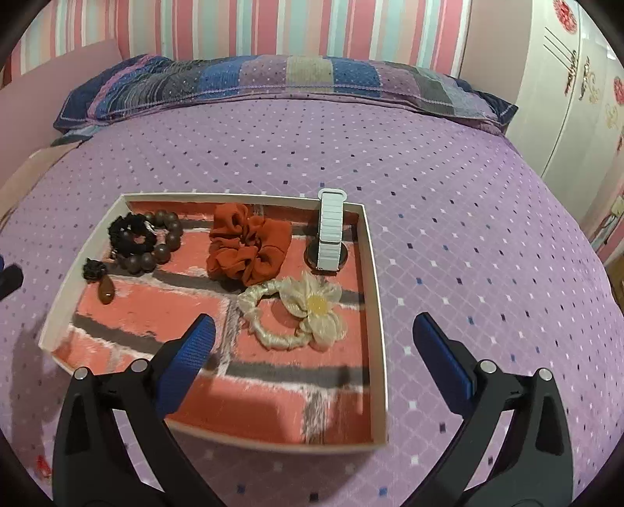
[request] Range to the shallow white box near (x=374, y=296)?
[A] 0.090 m
[B] 0.196 m
[reply] [B] 0.196 m
[request] Please compute the straight-line distance between the white-strap watch near (x=330, y=238) and the rust scrunchie near (x=245, y=249).
[A] 0.077 m
[B] 0.022 m
[C] 0.146 m
[D] 0.041 m
[reply] [A] 0.077 m
[request] Determine whether pixel (x=340, y=329) or pixel (x=448, y=268) is closer to the camera.
[A] pixel (x=448, y=268)
[B] pixel (x=340, y=329)
[reply] [B] pixel (x=340, y=329)
[request] Give the depth of the rust scrunchie near (x=245, y=249) relative to the camera.
[A] 0.345 m
[B] 0.117 m
[C] 0.068 m
[D] 0.201 m
[reply] [D] 0.201 m
[request] Need depth of the white-strap watch near (x=330, y=238) from the camera.
[A] 0.222 m
[B] 0.132 m
[C] 0.374 m
[reply] [A] 0.222 m
[request] The black scrunchie near (x=129, y=231): more than 0.6 m from the lens or not?
[A] Yes
[B] No
[reply] [B] No
[request] Answer this for the image: pixel (x=282, y=160) closer to the camera than the brown teardrop pendant near (x=106, y=291)?
[A] No
[B] Yes
[reply] [A] No
